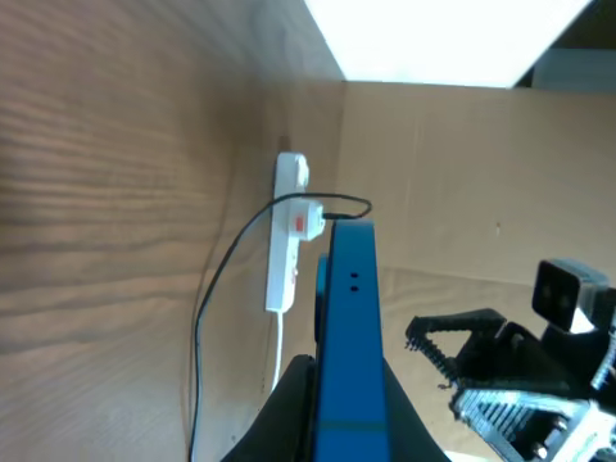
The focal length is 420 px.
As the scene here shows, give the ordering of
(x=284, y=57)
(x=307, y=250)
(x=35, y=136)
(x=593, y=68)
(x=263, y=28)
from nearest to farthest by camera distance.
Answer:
1. (x=35, y=136)
2. (x=263, y=28)
3. (x=284, y=57)
4. (x=307, y=250)
5. (x=593, y=68)

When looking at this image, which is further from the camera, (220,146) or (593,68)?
(593,68)

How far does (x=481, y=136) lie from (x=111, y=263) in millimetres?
791

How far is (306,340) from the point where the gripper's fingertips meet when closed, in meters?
0.745

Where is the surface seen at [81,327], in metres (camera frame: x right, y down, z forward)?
(-0.124, 0.053, 0.239)

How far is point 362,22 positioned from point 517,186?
46.9cm

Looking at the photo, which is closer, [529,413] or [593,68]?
[529,413]

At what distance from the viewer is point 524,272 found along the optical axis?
2.757 feet

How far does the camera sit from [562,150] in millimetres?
799

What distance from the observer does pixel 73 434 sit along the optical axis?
0.241m

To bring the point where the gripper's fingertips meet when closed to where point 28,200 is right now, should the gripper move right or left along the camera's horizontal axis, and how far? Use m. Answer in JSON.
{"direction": "left", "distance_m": 0.133}

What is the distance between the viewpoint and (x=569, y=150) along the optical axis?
79.6 centimetres

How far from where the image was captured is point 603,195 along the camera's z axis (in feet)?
2.567

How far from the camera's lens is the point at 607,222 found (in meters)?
0.785

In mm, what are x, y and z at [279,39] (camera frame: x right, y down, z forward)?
(-33, -226, 493)

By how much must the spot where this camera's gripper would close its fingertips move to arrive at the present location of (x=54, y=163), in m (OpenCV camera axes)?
(-0.128, -0.066, 0.114)

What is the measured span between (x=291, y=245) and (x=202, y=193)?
209 mm

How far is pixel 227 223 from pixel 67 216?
0.198 metres

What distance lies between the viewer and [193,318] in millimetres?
364

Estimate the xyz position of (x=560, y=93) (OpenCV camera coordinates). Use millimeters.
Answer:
(508, -279, 793)

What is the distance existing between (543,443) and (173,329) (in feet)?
0.880

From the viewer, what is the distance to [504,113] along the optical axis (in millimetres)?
828

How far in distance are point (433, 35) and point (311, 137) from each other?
248mm

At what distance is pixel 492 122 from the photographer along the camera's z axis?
2.746ft

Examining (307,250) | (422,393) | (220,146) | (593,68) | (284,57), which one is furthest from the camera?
(593,68)

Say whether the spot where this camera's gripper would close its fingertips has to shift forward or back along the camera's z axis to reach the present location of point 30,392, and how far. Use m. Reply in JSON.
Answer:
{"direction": "forward", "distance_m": 0.115}

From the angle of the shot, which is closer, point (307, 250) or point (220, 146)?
point (220, 146)
